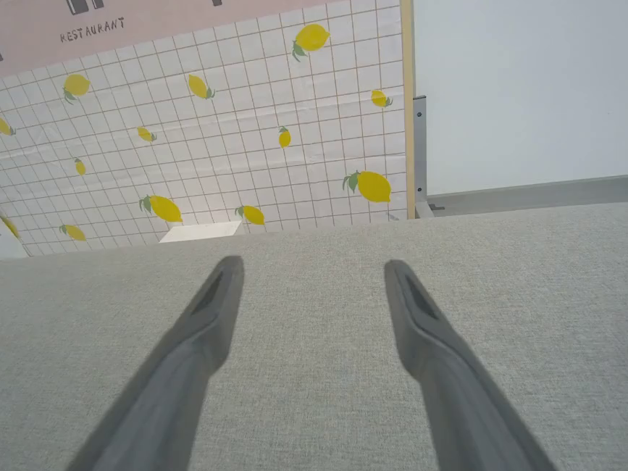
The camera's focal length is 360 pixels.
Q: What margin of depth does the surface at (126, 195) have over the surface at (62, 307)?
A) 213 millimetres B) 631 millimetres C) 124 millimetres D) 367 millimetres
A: B) 631 millimetres
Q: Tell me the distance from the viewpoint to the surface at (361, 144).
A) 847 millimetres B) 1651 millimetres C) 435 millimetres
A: A) 847 millimetres
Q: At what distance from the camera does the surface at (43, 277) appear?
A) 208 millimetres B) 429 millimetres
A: B) 429 millimetres
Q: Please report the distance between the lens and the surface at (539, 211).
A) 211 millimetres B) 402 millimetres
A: B) 402 millimetres
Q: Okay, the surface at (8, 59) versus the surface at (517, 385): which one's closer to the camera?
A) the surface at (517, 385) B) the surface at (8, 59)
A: A) the surface at (517, 385)
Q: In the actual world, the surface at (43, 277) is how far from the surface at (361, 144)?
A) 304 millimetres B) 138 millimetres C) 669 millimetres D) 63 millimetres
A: C) 669 millimetres
